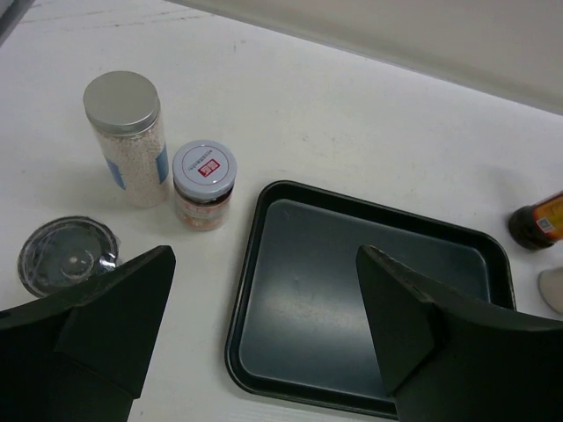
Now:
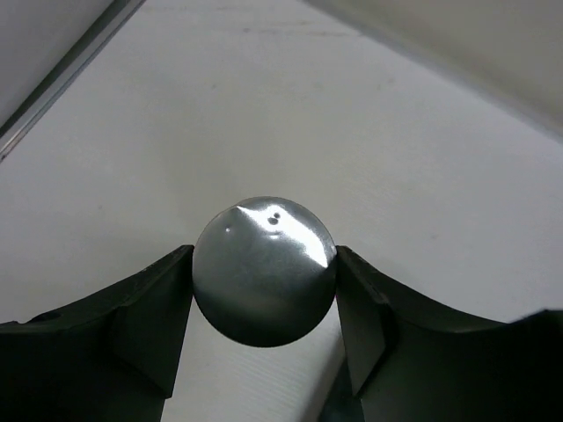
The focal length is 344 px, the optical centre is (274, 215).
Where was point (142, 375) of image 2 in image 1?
on the gripper
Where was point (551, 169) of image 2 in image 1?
[380, 80]
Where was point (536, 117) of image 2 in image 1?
[359, 48]
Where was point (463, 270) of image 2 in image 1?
[332, 157]
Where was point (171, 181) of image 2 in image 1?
[81, 141]
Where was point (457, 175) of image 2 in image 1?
[312, 96]
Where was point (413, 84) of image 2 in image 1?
[262, 42]
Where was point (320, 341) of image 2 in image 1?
[233, 228]
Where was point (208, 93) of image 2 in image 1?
[97, 74]
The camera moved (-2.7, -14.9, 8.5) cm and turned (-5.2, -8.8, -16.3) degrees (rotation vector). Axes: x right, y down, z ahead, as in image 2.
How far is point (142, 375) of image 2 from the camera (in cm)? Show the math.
Same point in image 1: it moves with the camera, so can't triangulate
Estimated depth ≈ 9.1 cm
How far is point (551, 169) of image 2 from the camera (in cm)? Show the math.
Same point in image 1: (380, 80)
Lens distortion: small
Without the rotation = (380, 80) rotated by (5.2, 8.8, 16.3) degrees = (489, 79)
Shift in y = 79 - 169 = -90 px
Pixels from centre = 79 - 215 = -136 px
Depth = (focal length × move down - pixels from centre × move ahead) / shift = (344 × (-14.9) - (-136) × 8.5) / (-90) = (-5125.6 - (-1156)) / (-90) = -3969.6 / (-90) = 44.1 cm
